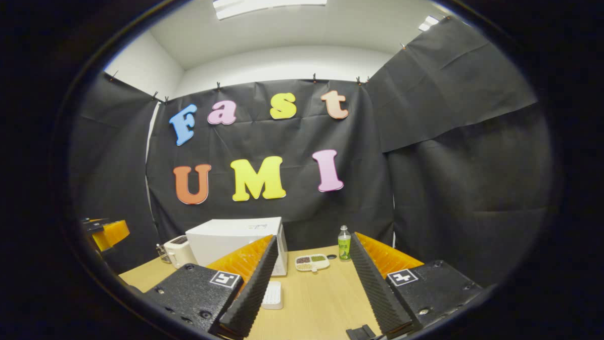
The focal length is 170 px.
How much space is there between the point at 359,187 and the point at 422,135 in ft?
1.779

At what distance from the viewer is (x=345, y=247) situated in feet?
2.062

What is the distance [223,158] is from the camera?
3.197ft

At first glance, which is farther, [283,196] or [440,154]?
[283,196]

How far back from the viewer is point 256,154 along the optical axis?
3.286ft

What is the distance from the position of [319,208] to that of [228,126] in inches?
33.71

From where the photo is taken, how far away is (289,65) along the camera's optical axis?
3.959ft

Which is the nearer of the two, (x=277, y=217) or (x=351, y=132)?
(x=277, y=217)

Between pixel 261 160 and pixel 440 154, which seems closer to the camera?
pixel 440 154

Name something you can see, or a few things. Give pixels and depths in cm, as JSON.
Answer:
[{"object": "green bottle", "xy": [344, 243], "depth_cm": 62.9}, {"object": "microwave oven", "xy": [234, 240], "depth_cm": 54.5}]

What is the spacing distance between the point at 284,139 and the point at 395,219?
955mm

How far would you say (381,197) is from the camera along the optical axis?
3.159ft

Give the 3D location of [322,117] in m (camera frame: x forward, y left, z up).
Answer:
(1.049, -0.139, 0.406)

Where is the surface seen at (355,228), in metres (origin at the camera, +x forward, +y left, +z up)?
(0.939, -0.339, -0.430)

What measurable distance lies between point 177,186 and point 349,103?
140.1 cm

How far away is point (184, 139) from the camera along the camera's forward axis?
35.60 inches

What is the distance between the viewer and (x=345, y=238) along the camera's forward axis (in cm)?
63.4

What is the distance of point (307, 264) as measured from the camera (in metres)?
0.638
